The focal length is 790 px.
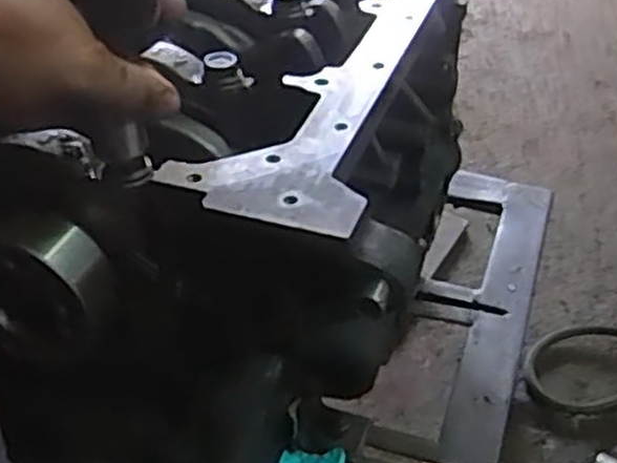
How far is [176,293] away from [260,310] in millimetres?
44

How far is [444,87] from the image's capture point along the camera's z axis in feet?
2.416

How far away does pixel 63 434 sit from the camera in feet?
1.516

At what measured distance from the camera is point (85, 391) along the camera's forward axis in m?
0.417

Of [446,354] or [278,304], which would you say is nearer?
[278,304]

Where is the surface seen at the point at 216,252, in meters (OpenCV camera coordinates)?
(-0.041, 0.009, 0.358)

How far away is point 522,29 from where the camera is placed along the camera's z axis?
1972 mm

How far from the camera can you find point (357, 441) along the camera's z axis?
624 millimetres

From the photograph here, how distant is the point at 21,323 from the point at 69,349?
26mm

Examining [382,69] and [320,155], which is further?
[382,69]

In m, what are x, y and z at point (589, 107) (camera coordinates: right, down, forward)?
(0.618, -0.273, 1.715)

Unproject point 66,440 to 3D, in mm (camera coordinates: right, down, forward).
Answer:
(-139, 121, 468)

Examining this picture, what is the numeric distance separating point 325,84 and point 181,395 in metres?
0.176

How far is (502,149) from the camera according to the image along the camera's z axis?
1576 mm

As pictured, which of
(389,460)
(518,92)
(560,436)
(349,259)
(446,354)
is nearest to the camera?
(349,259)

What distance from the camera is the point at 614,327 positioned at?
1.159 meters

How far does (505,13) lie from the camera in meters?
2.019

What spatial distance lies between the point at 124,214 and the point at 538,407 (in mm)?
813

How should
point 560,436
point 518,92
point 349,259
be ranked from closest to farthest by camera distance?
point 349,259 → point 560,436 → point 518,92

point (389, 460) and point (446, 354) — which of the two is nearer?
point (389, 460)

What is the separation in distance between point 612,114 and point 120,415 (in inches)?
59.31

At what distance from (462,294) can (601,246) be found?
0.640 m

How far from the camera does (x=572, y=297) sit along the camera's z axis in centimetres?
121.8
